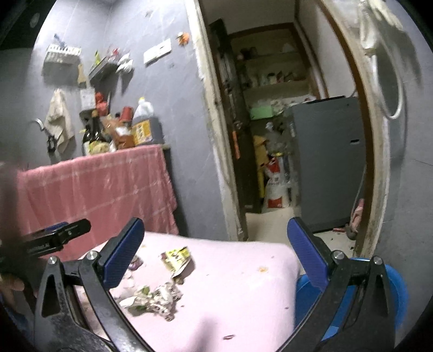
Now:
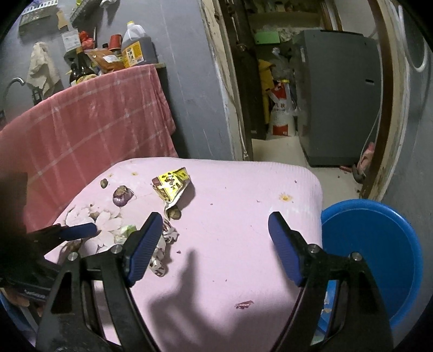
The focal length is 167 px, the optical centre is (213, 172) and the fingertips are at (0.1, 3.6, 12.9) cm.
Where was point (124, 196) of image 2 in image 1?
[135, 263]
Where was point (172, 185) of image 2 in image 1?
[177, 259]
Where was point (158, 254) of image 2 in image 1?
[168, 305]
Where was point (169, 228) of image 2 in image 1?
[175, 290]
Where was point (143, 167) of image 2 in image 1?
[150, 240]
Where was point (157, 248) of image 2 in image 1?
[167, 301]
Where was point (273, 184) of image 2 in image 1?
[254, 260]
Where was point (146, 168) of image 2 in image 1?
[152, 241]
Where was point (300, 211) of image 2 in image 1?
[273, 279]
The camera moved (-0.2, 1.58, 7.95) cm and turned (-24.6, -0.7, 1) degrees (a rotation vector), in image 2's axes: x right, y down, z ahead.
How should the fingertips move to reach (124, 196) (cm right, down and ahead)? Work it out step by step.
Same point in image 1: (135, 263)
Lens distortion: too large to triangulate
Depth ~ 24.7 cm
Right of the camera ~ -14.9 cm
Down from the camera ~ 4.1 cm
From the fingertips = (right, down, depth) - fingertips = (-14.9, 4.1, 24.7) - (0.1, 3.6, 12.9) = (-15.0, 0.5, 11.8) cm
Is that point where the fingertips would close? no
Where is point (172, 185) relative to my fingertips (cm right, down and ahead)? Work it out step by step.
Same point in image 1: (177, 259)
Lens distortion: too large to triangulate
Depth ~ 22.9 cm
Right of the camera ~ -5.8 cm
Down from the camera ~ 1.9 cm
From the fingertips = (right, down, depth) - fingertips = (-5.8, 1.9, 22.9) - (0.1, 3.6, 12.9) = (-5.9, -1.7, 10.0) cm
Is that point where the fingertips would close? no
